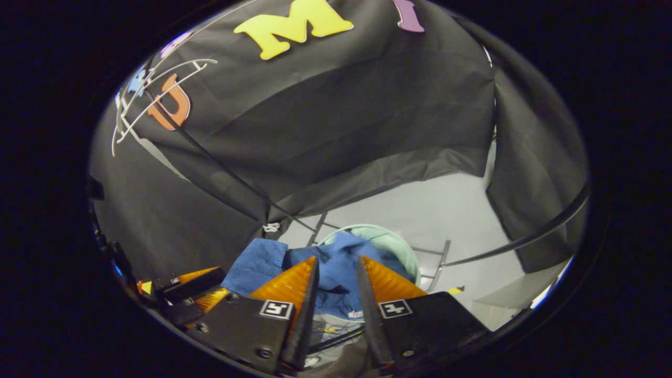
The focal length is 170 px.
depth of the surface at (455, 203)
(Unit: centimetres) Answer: 89 centimetres
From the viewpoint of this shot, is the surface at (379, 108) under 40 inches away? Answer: yes
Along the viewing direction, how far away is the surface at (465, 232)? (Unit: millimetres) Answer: 753 millimetres
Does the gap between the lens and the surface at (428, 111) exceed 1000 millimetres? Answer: no
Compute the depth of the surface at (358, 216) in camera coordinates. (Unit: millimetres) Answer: 1171 millimetres
